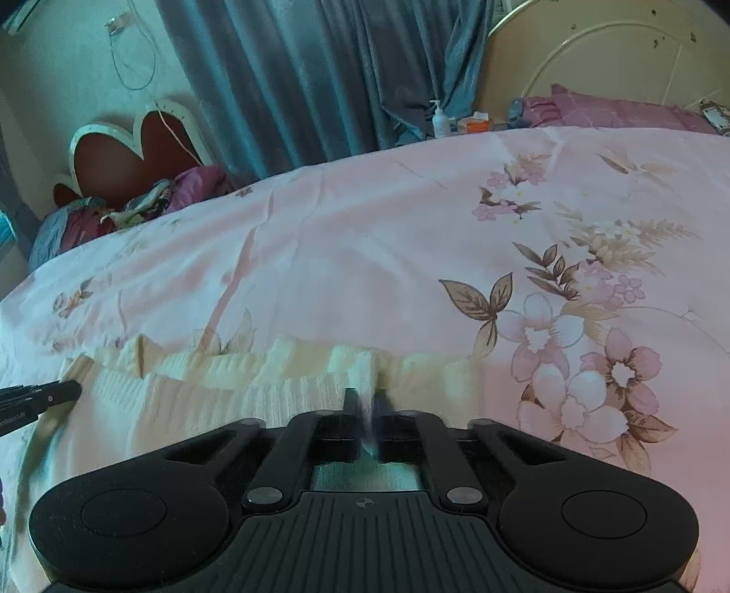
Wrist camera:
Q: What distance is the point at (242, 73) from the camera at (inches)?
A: 42.8 in
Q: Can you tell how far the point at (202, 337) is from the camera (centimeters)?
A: 24.8 cm
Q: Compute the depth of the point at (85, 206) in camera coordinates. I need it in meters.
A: 1.421 m
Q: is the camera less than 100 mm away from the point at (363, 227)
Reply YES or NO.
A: NO
